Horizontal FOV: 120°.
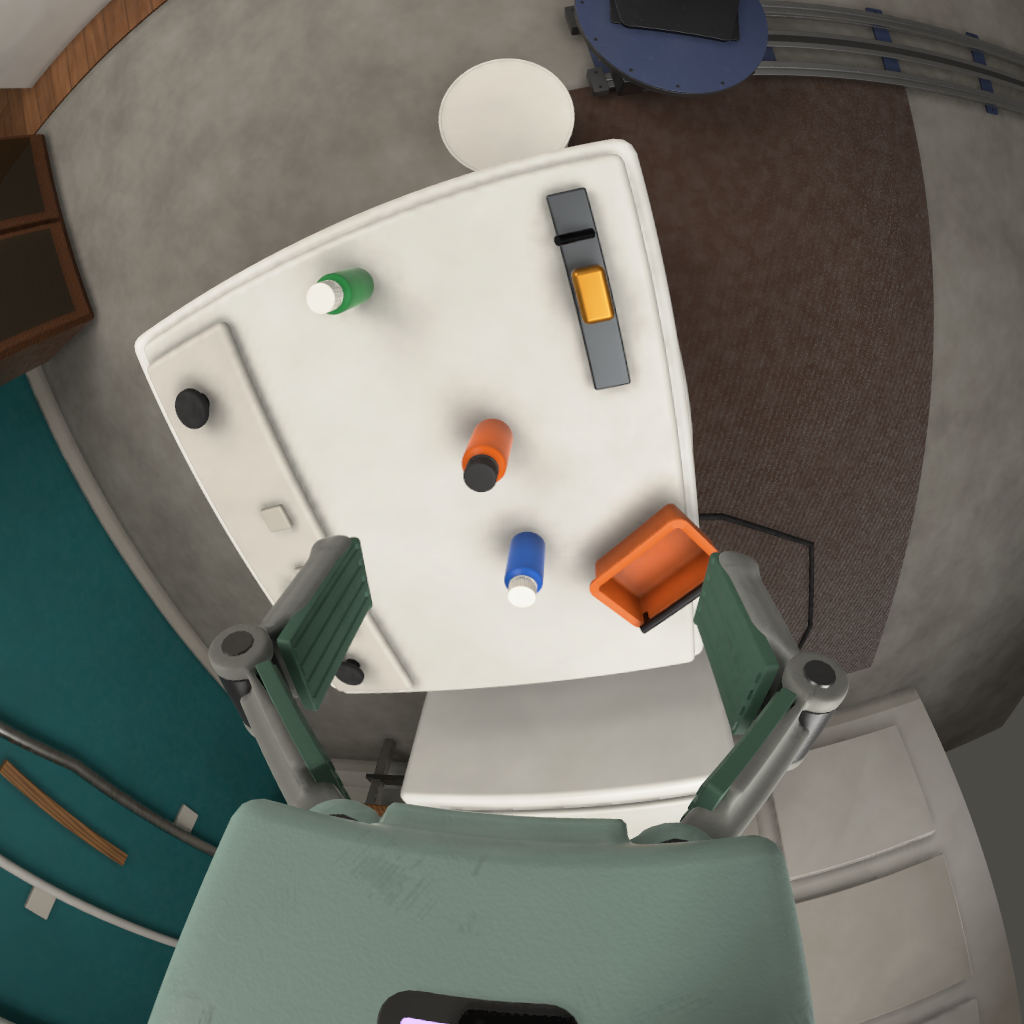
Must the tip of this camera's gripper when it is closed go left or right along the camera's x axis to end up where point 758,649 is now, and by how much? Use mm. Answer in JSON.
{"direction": "right", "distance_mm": 46}

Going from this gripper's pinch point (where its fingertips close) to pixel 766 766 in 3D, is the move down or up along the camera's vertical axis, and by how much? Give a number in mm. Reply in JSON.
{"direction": "down", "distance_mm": 27}

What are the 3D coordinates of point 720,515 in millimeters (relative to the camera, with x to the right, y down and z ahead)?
(689, 12, 1516)

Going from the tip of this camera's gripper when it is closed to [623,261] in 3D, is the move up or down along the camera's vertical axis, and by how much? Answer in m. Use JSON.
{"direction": "up", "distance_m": 0.258}

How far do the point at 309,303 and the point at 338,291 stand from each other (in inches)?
1.10

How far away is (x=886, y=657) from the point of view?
1.871 metres

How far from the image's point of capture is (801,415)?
130.5 centimetres

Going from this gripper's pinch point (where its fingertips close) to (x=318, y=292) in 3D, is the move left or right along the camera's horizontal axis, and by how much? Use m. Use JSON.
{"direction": "left", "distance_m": 0.175}

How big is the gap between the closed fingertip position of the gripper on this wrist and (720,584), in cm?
5.1

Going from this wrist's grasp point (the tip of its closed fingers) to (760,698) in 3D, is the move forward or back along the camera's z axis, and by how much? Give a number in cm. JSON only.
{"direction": "back", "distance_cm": 4.4}

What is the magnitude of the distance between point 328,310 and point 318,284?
0.084 feet

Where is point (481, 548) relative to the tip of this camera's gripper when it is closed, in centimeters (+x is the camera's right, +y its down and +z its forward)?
(-4.4, 2.7, 48.0)

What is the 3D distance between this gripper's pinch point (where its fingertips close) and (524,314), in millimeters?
384

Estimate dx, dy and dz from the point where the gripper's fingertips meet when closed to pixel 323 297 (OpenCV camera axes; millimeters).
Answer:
(-170, -206, 242)

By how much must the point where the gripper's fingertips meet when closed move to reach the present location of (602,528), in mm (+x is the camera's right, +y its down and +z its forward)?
(103, 1, 446)

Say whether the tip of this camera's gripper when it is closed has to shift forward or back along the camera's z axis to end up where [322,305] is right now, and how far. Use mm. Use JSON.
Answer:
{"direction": "forward", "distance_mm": 246}

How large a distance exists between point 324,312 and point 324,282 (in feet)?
0.089

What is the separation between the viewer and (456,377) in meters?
0.497

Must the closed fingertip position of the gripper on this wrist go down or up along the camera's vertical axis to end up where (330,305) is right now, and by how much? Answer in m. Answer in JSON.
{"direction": "up", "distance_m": 0.199}

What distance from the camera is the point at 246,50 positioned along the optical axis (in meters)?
0.830
